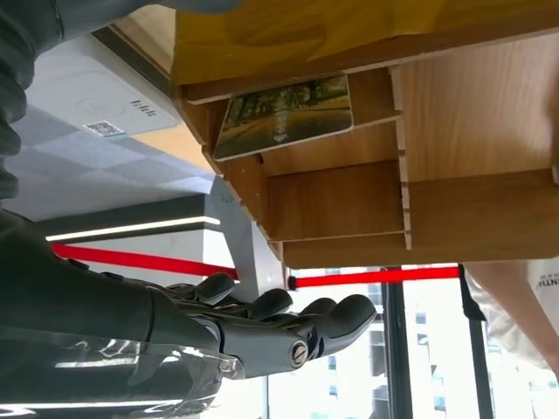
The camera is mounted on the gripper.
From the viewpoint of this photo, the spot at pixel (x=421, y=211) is 25.9 centimeters away.
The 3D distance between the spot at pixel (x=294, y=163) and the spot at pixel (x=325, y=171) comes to 2.2 centimeters.
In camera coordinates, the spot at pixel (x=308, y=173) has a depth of 26.1 centimeters.
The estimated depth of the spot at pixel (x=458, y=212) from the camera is 25.4 centimeters.
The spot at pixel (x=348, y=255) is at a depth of 26.5 centimeters.
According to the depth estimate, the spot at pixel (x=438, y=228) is 25.4 centimeters from the camera.
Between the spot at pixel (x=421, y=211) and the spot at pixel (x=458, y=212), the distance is 2.3 centimeters.
